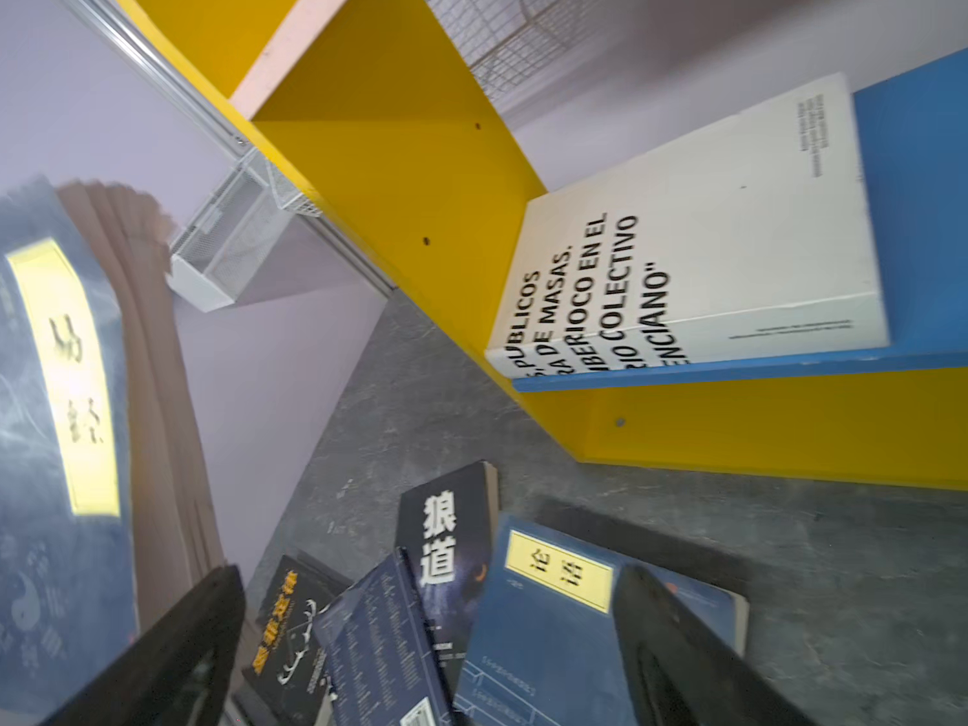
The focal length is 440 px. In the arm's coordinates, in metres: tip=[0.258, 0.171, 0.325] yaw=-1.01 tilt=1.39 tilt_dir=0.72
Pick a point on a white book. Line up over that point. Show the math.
White book: at (698, 256)
Going straight down, the gripper lands: below the image
Error right in the image ≈ 0.101 m
Error up in the image ≈ 0.182 m
Image right, in the arm's axes = (cos(yaw), sin(yaw)) = (cos(-1.01), sin(-1.01)) = (0.532, -0.847)
Image up, in the arm's axes = (-sin(yaw), cos(yaw)) = (0.847, 0.532)
Move = error right × image right + error up × image up = 0.101 × (0.532, -0.847) + 0.182 × (0.847, 0.532) = (0.208, 0.011) m
Goal = tip + move = (0.258, 0.171) + (0.208, 0.011) = (0.466, 0.182) m
Length of the move = √(0.208² + 0.011²) = 0.208 m
Lined up before the move (within 0.02 m)? 0.208 ≥ 0.02, so no
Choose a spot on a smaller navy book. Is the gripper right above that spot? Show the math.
Smaller navy book: at (392, 706)
Going straight down, the gripper lands: below the image
Error right in the image ≈ -0.293 m
Error up in the image ≈ 0.062 m
Image right, in the arm's axes = (cos(yaw), sin(yaw)) = (cos(-1.01), sin(-1.01)) = (0.532, -0.847)
Image up, in the arm's axes = (-sin(yaw), cos(yaw)) = (0.847, 0.532)
Move = error right × image right + error up × image up = -0.293 × (0.532, -0.847) + 0.062 × (0.847, 0.532) = (-0.103, 0.281) m
Goal = tip + move = (0.258, 0.171) + (-0.103, 0.281) = (0.155, 0.452) m
Length of the move = √((-0.103)² + 0.281²) = 0.299 m
Lined up (within 0.02 m)? 0.299 ≥ 0.02, so no
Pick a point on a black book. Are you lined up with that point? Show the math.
Black book: at (448, 509)
Going straight down, the gripper lands: below the image
Error right in the image ≈ -0.217 m
Error up in the image ≈ 0.222 m
Image right, in the arm's axes = (cos(yaw), sin(yaw)) = (cos(-1.01), sin(-1.01)) = (0.532, -0.847)
Image up, in the arm's axes = (-sin(yaw), cos(yaw)) = (0.847, 0.532)
Move = error right × image right + error up × image up = -0.217 × (0.532, -0.847) + 0.222 × (0.847, 0.532) = (0.073, 0.302) m
Goal = tip + move = (0.258, 0.171) + (0.073, 0.302) = (0.331, 0.473) m
Length of the move = √(0.073² + 0.302²) = 0.311 m
Lined up (within 0.02 m)? 0.311 ≥ 0.02, so no
